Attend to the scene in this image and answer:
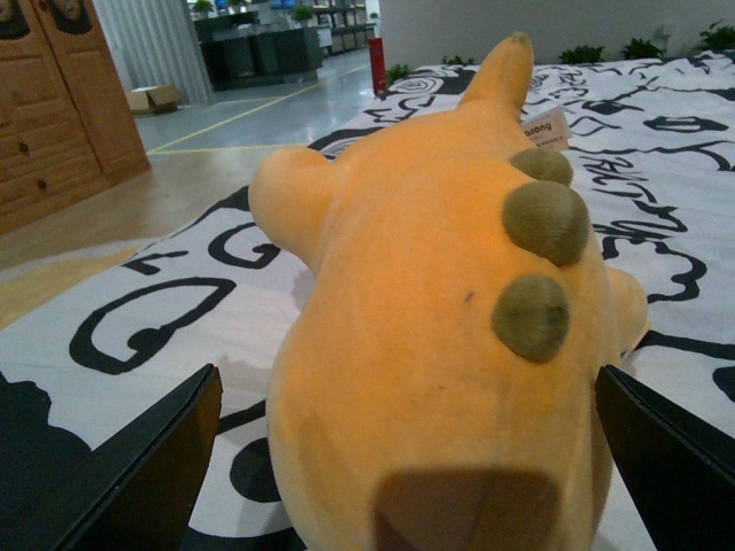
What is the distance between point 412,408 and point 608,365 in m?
0.04

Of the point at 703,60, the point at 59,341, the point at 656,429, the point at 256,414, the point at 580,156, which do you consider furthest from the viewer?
the point at 703,60

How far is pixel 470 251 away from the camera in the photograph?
0.11m

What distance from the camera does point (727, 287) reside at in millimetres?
254

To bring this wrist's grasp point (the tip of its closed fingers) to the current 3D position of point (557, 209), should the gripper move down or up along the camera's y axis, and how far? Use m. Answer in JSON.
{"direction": "up", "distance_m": 0.039}

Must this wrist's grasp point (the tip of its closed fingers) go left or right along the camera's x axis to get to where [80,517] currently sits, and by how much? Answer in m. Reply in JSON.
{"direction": "left", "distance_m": 0.046}

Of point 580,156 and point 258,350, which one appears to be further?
point 580,156

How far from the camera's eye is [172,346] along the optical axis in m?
0.25

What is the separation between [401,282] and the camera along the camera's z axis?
110 mm

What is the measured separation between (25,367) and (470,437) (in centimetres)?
25.3

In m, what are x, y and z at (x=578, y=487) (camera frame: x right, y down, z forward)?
(0.047, 0.046, 0.101)

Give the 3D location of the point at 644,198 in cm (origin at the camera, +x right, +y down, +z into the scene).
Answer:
(24.3, -7.2, 39.6)

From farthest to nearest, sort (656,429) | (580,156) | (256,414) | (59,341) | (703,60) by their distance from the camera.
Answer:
(703,60)
(580,156)
(59,341)
(256,414)
(656,429)

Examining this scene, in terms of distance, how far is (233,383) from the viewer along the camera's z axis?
220mm

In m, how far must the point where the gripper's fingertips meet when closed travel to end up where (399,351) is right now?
0.007

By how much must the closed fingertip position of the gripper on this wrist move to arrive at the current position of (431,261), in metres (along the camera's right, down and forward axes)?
(0.008, -0.027, 0.010)

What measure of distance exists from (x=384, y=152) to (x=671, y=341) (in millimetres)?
177

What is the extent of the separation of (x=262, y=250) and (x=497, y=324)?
273 millimetres

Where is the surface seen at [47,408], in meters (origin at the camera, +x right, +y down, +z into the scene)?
(-0.152, 0.061, 0.215)

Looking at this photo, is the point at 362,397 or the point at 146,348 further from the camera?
the point at 146,348

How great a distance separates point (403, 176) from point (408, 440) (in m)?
0.08

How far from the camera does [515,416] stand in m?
0.10

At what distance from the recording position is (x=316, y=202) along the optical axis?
0.590ft

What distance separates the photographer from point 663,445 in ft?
0.27

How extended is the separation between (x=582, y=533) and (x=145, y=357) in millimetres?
216

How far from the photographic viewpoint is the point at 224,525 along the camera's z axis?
15.8cm

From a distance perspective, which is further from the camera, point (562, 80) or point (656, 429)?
point (562, 80)
